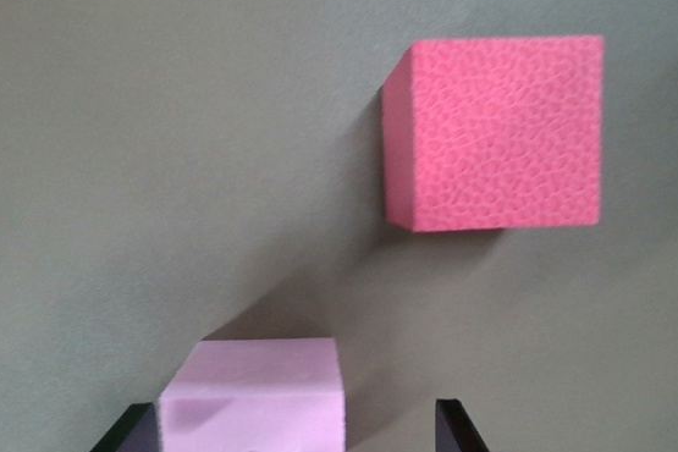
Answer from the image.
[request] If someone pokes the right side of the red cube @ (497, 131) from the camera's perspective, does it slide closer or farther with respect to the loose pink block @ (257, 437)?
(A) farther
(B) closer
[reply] B
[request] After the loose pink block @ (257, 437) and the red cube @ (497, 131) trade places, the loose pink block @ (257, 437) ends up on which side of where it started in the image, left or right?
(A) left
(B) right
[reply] B
